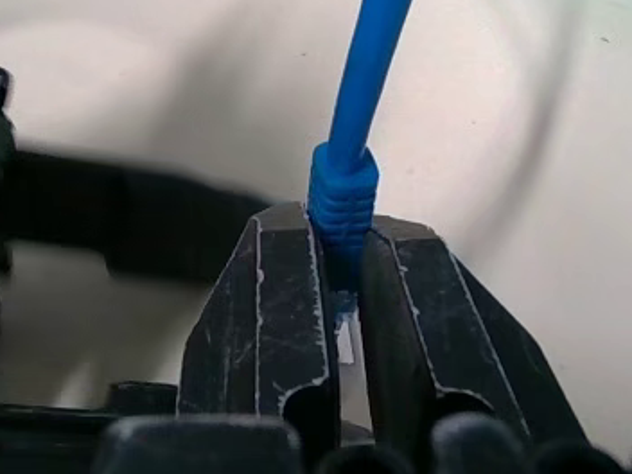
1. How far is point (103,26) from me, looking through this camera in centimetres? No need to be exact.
About 20cm from the camera.
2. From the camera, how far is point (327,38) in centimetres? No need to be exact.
That's 21cm.
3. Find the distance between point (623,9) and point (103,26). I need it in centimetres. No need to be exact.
Straight line: 16cm.
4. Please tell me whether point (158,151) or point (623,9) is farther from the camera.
That's point (623,9).
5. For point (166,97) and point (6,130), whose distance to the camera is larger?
Point (166,97) sits farther back.
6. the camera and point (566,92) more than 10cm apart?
yes
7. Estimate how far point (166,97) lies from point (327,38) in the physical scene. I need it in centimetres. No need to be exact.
Roughly 5cm in a straight line.
